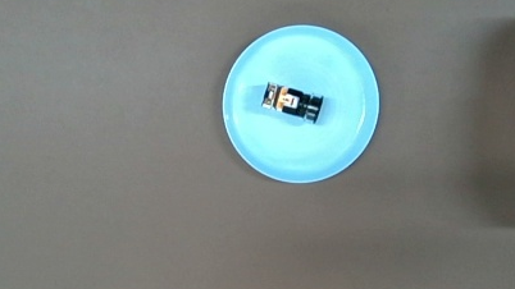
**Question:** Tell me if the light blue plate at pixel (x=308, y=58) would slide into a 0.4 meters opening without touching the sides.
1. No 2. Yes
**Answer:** 2

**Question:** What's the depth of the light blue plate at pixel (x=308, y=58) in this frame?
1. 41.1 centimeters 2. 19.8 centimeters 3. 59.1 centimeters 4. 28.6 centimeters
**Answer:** 3

